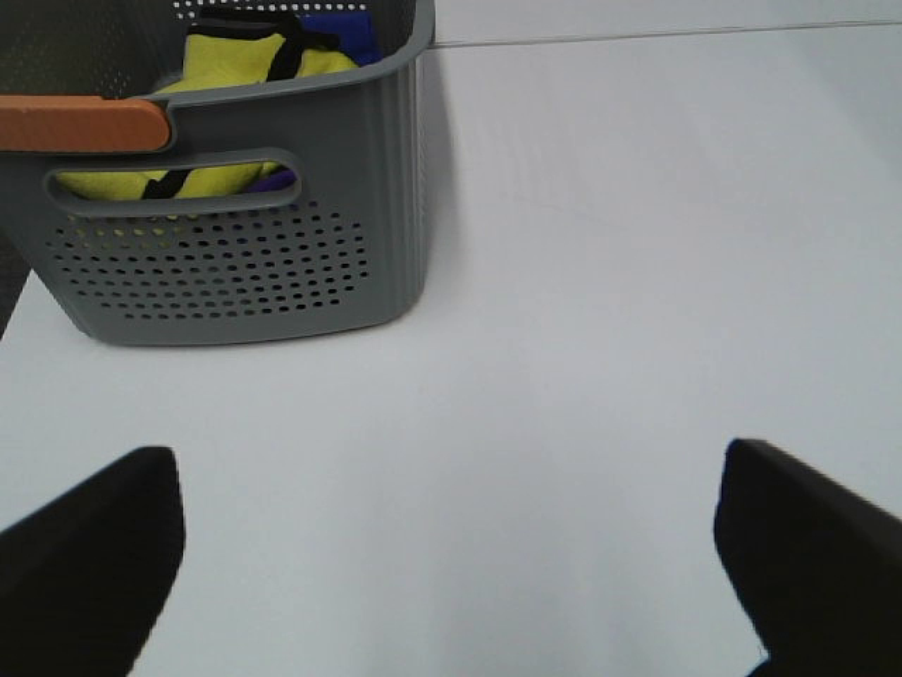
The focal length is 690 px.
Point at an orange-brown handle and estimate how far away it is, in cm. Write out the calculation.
Pixel: (78, 126)
Opposite edges: (84, 153), (85, 97)
Size in pixels = sqrt((85 - 84)^2 + (153 - 97)^2) = 56 px
Physical size ≈ 2.3 cm
Depth = focal length * physical size / size in pixels = 690 * 2.3 / 56 = 28.3 cm
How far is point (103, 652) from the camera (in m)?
0.096
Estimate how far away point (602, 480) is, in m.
0.370
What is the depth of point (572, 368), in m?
0.414
